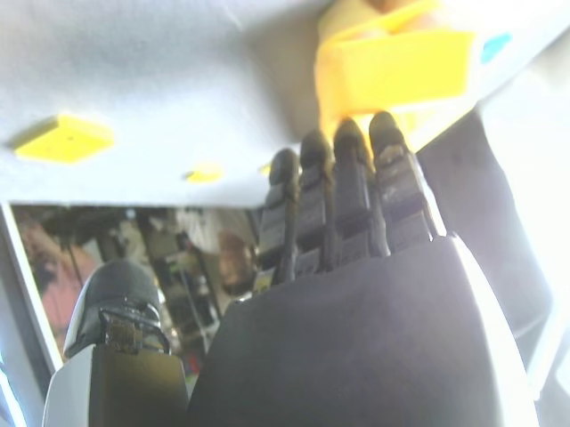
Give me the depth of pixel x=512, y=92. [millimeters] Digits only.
517
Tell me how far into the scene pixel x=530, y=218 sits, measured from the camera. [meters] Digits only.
0.579
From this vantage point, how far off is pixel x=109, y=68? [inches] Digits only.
6.2
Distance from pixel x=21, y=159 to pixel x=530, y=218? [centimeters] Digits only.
74.9
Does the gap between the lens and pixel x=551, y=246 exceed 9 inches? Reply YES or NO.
YES.
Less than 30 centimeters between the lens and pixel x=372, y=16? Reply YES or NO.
YES.
